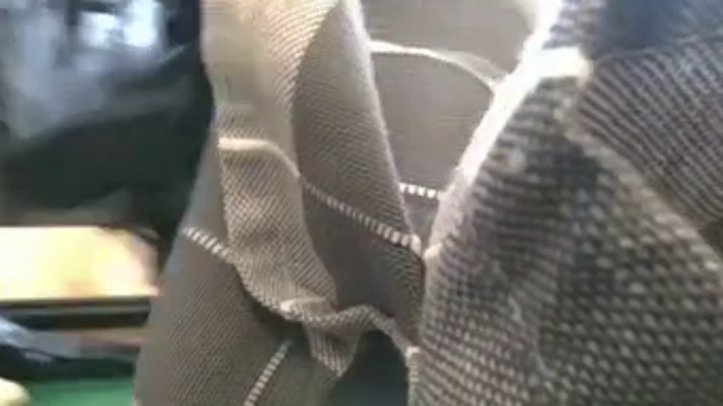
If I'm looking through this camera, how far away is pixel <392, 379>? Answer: 9 cm.
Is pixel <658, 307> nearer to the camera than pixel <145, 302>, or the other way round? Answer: Pixel <658, 307>.
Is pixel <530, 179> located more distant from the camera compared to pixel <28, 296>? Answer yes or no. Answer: No.
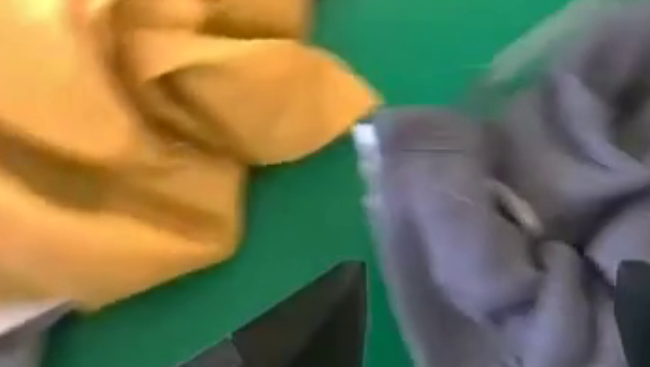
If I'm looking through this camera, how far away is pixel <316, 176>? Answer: 33 cm.
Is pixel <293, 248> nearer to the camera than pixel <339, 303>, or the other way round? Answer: Pixel <339, 303>.
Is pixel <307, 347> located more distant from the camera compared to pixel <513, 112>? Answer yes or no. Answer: No.
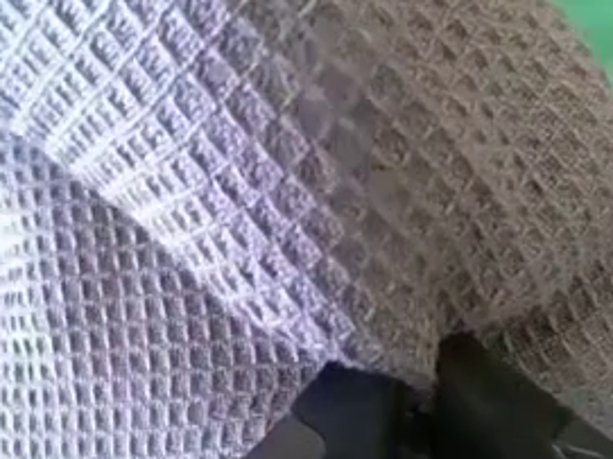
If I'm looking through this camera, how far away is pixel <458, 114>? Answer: 9 cm.
